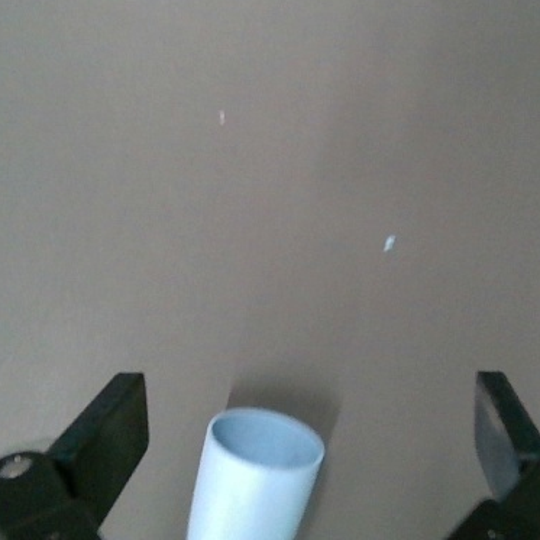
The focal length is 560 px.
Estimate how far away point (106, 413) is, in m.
0.127
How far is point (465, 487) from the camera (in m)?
0.426
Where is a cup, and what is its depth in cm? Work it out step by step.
Position in the image: (261, 453)
Edge pixels: (198, 469), (310, 490)
Size in the image = sqrt((310 - 198)^2 + (490 - 469)^2) = 114 px
Actual size: about 7.2 cm
Depth = focal length * actual size / size in the image = 560 * 7.2 / 114 = 35.4 cm
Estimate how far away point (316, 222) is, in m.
0.420
